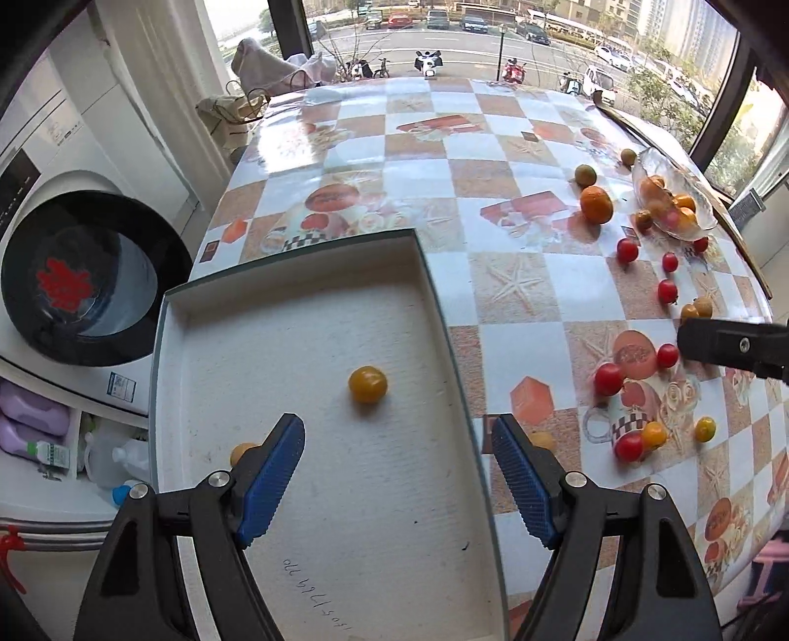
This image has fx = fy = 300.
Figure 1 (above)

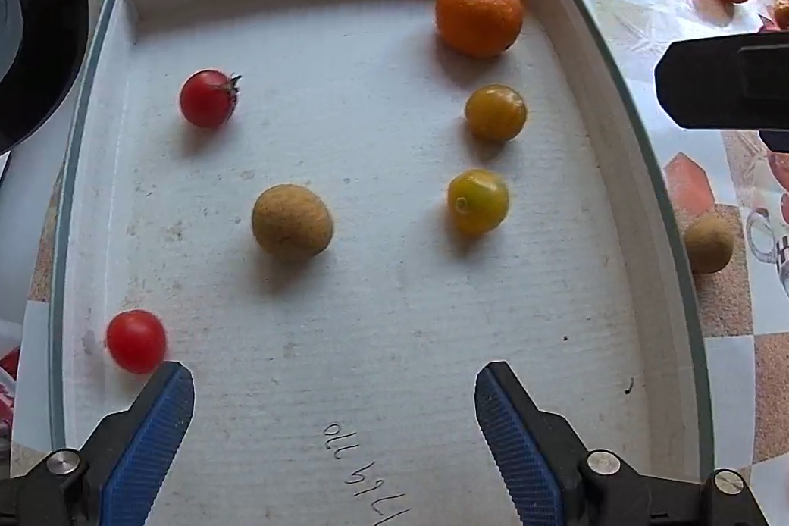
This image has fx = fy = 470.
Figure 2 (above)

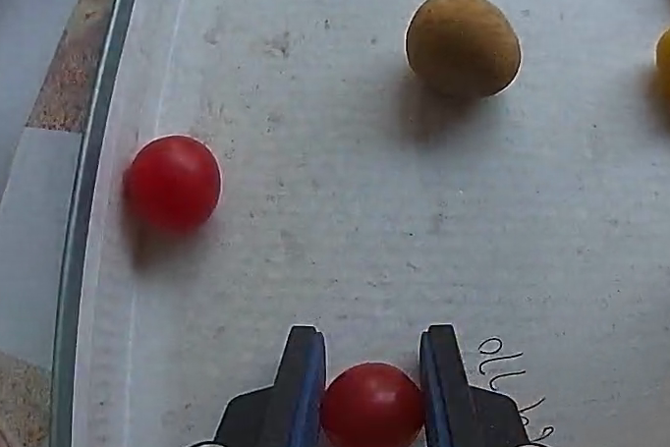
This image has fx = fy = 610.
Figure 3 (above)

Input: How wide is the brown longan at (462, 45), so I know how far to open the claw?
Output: Around 2.5 centimetres.
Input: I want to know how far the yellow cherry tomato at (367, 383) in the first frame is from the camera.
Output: Around 17.2 centimetres.
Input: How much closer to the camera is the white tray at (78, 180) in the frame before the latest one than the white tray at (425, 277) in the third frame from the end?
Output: 4.4 centimetres.
